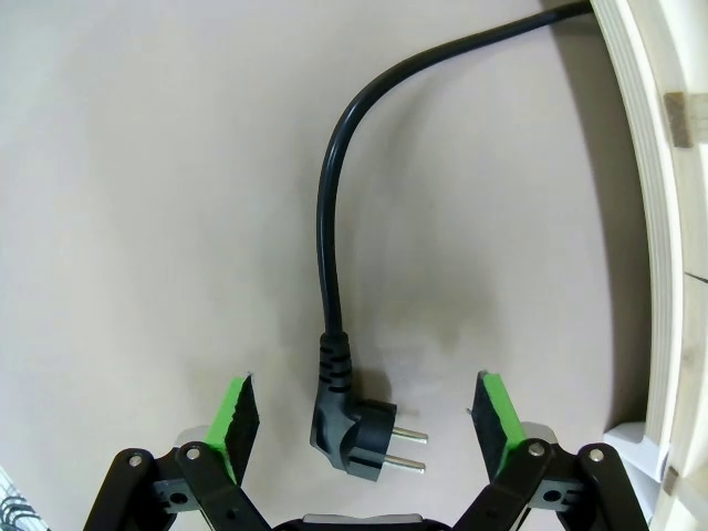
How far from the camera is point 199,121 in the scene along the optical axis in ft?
0.480

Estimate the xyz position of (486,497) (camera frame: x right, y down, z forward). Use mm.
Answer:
(28, 48, 74)

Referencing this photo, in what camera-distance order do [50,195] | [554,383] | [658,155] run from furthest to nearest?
[554,383]
[50,195]
[658,155]

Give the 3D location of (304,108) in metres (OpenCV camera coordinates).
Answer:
(-0.020, -0.066, 0.150)

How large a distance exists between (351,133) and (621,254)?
152 mm

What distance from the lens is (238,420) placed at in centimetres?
11.5

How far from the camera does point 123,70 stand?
0.448ft

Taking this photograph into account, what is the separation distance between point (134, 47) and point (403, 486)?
256mm

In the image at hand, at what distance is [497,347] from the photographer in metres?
0.183

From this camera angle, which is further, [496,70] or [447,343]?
[447,343]

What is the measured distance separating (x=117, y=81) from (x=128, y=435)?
174mm

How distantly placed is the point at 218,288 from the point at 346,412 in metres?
0.075

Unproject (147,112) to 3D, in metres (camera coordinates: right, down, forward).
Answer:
(-0.087, -0.068, 0.143)

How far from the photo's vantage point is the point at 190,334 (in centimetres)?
16.7

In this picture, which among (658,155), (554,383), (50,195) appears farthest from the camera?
(554,383)

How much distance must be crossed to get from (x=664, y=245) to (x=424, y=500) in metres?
0.183

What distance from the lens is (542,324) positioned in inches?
7.19

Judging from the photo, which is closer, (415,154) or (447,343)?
(415,154)

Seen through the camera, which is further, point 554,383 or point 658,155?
point 554,383

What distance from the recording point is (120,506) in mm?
71

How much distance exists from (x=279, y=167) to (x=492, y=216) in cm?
9.3

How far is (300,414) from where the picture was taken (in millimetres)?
182

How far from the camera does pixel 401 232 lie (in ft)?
0.542
